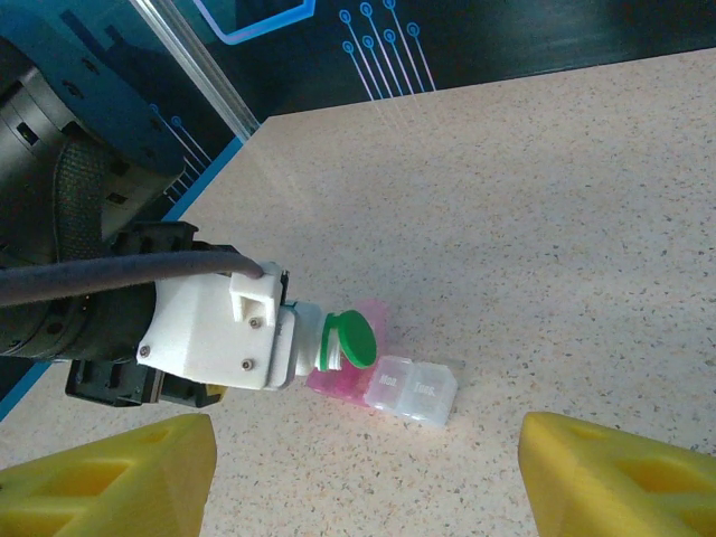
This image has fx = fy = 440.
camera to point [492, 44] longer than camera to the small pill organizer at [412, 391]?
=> yes
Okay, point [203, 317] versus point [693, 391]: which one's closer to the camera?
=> point [203, 317]
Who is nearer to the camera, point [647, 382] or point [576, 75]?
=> point [647, 382]
